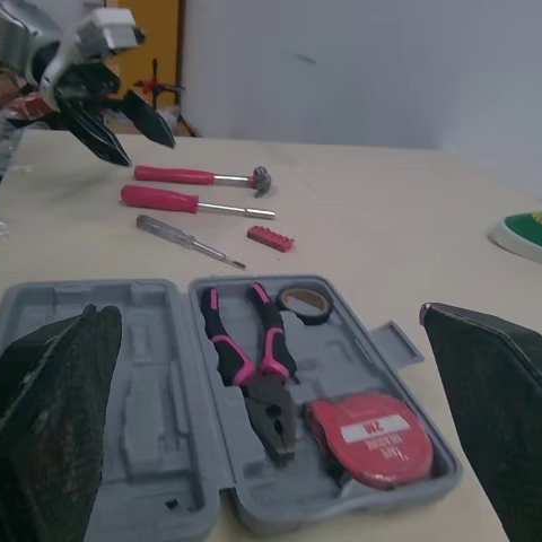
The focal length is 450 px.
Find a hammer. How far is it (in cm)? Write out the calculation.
Location: (260, 181)
Edge pixels: (151, 181), (271, 181)
Span in pixels = 271 - 151 = 120 px
Actual span ≈ 15.4 cm
Depth = focal length × actual span / span in pixels = 450 × 15.4 / 120 = 57.8 cm
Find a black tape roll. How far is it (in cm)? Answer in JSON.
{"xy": [313, 304], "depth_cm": 36.2}
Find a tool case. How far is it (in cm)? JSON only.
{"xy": [182, 445], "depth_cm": 23.2}
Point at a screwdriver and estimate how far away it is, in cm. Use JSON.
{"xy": [149, 225], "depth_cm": 45.9}
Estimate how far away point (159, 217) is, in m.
0.491
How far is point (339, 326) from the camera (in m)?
0.339
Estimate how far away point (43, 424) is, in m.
0.060
